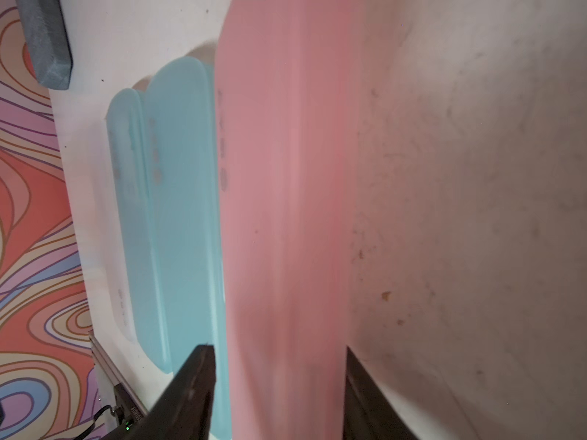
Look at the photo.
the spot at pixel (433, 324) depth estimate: 3.3 in.
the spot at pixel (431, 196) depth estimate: 3.1 in.
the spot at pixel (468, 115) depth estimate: 2.8 in.
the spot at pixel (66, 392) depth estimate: 19.5 in.
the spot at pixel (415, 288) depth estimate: 3.4 in.
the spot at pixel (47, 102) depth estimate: 18.1 in.
